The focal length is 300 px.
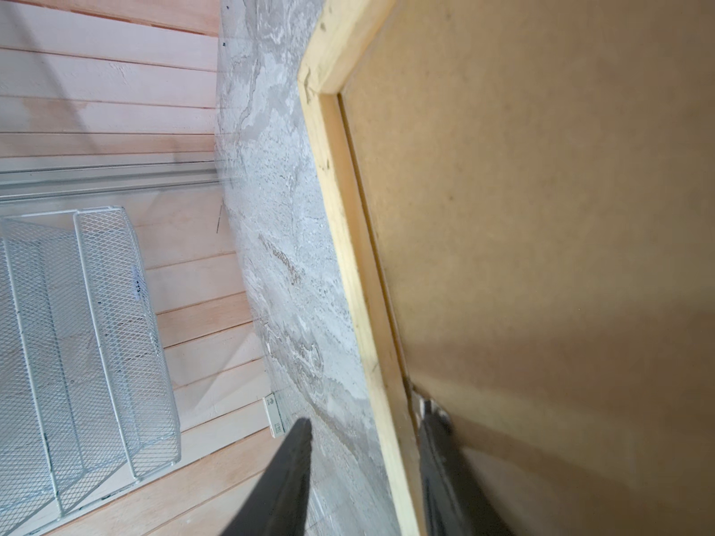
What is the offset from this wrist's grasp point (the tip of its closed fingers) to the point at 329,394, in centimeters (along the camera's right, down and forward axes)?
(-2.2, 3.7, 12.6)

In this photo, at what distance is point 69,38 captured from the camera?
27.0 cm

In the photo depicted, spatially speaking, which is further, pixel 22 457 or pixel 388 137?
pixel 22 457

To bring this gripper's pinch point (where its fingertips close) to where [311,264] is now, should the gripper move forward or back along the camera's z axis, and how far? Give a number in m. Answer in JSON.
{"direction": "forward", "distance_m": 0.101}

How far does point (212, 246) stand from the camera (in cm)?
55.7

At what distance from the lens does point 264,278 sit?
0.337m

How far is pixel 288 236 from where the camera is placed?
0.227 metres

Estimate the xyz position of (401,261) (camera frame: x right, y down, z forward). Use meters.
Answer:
(0.013, -0.002, 0.091)

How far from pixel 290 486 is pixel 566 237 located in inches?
2.97

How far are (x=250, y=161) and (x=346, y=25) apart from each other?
0.737ft

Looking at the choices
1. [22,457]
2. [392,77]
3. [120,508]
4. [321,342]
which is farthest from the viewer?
[120,508]

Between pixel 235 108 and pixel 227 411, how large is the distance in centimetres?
47.5

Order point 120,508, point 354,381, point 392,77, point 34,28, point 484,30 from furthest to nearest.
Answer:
point 120,508
point 34,28
point 354,381
point 392,77
point 484,30

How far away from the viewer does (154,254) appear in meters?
0.517

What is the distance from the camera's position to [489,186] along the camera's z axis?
5.9 cm

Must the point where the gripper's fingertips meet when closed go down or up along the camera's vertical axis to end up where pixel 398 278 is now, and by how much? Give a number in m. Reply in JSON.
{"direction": "up", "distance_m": 0.046}

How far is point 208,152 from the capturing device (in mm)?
505

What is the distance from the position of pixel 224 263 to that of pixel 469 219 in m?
0.567

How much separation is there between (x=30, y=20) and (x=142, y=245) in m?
0.317

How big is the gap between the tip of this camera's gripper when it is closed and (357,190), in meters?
0.074

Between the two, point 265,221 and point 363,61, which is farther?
point 265,221

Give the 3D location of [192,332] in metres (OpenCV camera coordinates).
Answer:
(-0.286, 0.105, 0.532)

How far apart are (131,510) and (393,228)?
0.639 metres

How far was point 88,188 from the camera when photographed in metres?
0.461

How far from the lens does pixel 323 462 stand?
0.911 feet

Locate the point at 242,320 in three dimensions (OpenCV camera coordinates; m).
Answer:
(-0.214, 0.091, 0.570)

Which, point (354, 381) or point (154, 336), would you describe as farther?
point (154, 336)
